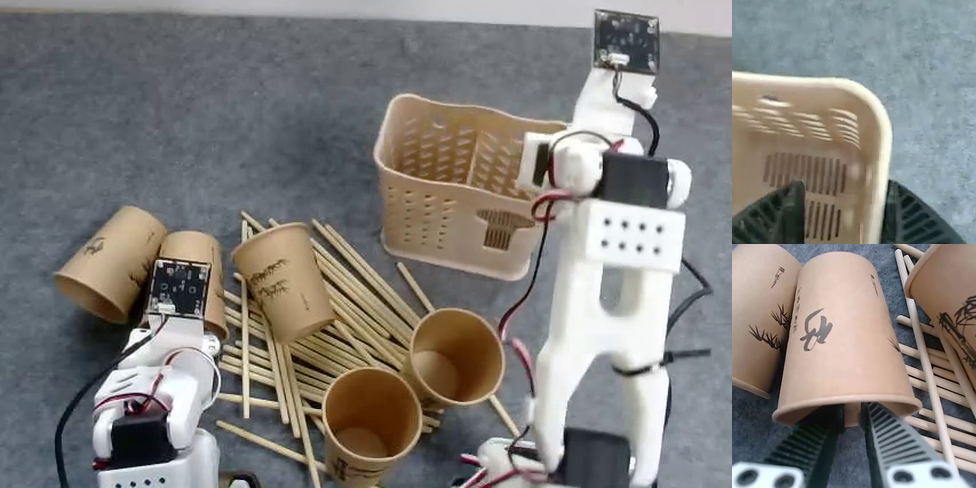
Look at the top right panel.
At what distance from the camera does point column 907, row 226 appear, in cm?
Roughly 10.9cm

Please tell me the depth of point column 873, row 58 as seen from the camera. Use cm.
Roughly 29.7cm

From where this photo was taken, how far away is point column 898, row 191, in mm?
Roughly 126mm

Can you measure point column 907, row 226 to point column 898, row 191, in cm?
Roughly 1.8cm

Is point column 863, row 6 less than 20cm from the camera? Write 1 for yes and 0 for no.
0

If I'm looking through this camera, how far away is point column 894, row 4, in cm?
Roughly 30.6cm

